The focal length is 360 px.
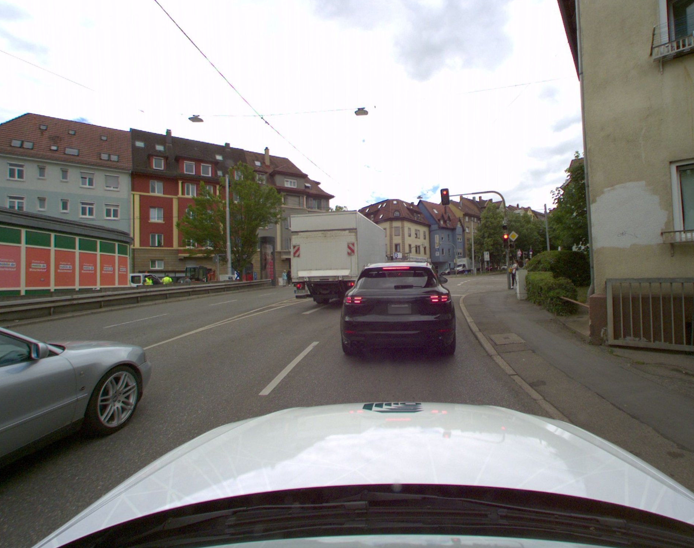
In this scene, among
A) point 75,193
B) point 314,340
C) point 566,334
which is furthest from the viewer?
point 75,193

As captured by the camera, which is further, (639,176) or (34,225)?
(34,225)

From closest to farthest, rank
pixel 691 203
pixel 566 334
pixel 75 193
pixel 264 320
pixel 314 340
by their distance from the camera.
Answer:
pixel 691 203
pixel 566 334
pixel 314 340
pixel 264 320
pixel 75 193

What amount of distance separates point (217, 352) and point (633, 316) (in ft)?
23.9

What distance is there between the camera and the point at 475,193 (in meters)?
20.5

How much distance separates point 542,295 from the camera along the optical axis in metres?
9.19

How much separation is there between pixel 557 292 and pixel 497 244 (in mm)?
56971

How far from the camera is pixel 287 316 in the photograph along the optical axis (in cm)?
1160

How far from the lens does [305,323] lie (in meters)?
10.3

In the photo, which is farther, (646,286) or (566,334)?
(566,334)

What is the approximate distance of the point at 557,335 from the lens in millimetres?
6431

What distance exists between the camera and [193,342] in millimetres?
7988

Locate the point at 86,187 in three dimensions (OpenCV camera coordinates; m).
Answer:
(-28.98, -9.74, 44.12)

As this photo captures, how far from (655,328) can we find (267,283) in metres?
30.7

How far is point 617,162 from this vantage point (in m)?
5.62

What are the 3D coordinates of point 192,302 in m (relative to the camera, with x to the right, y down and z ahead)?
(-7.74, 1.42, 19.51)

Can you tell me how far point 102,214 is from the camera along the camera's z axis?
1754 inches

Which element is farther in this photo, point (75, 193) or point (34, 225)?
point (75, 193)

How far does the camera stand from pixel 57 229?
1600 cm

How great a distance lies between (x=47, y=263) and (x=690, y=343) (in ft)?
66.3

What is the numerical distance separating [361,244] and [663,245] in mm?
9321

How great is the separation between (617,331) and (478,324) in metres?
3.08

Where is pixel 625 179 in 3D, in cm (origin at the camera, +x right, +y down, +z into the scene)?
(475, -159, 555)
